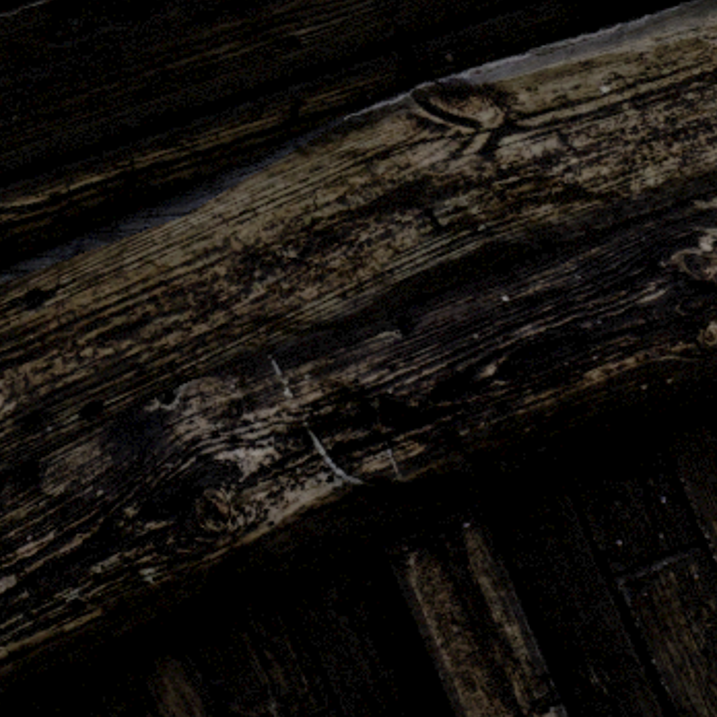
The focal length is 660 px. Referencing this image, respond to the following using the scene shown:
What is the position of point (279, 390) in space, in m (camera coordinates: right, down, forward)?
(-0.16, 0.07, 1.34)

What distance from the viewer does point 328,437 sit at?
4.26 ft

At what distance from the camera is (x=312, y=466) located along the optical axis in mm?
1284

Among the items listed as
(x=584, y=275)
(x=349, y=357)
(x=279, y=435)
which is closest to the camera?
(x=279, y=435)

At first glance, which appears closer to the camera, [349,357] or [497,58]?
[349,357]

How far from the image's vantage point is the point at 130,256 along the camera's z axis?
1378 millimetres

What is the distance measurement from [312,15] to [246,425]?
0.89 metres

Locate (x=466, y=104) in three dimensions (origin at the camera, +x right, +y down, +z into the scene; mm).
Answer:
(227, -532, 1527)

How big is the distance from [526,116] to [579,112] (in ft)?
0.40

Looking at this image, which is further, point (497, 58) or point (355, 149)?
point (497, 58)

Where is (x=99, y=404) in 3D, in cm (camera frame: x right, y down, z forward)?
(-54, 10, 135)

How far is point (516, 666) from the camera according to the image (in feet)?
4.56

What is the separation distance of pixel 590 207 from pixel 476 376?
1.57 ft

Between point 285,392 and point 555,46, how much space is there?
3.17 feet

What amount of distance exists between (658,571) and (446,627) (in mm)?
555

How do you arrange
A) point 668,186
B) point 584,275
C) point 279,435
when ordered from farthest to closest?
point 668,186 > point 584,275 > point 279,435

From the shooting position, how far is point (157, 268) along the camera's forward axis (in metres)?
1.38

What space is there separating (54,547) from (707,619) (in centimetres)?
149

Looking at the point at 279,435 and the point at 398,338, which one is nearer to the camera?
the point at 279,435

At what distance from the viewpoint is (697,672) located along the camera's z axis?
154cm

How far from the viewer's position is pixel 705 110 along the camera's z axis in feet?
5.28

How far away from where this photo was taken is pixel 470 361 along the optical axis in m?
1.36

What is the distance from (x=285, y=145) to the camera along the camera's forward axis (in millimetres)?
1481
